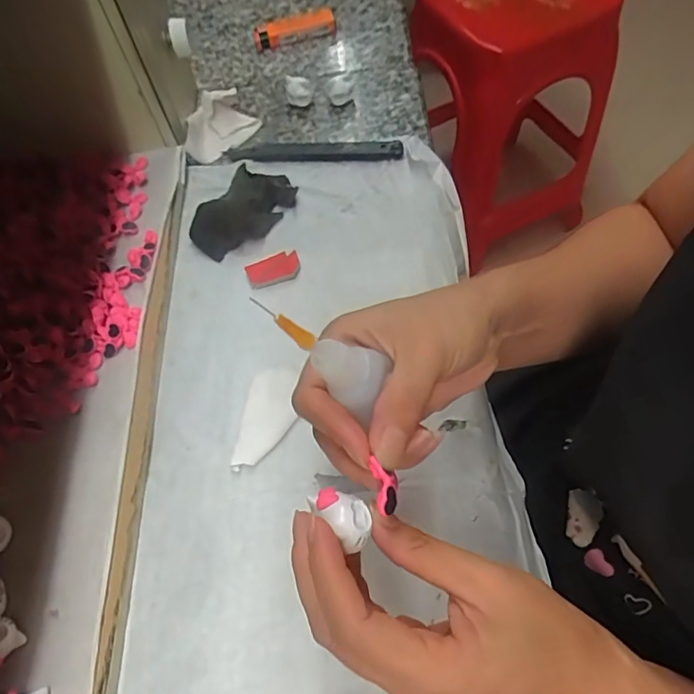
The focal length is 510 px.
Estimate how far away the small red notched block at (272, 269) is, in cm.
37.7
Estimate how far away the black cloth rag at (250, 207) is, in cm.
38.6
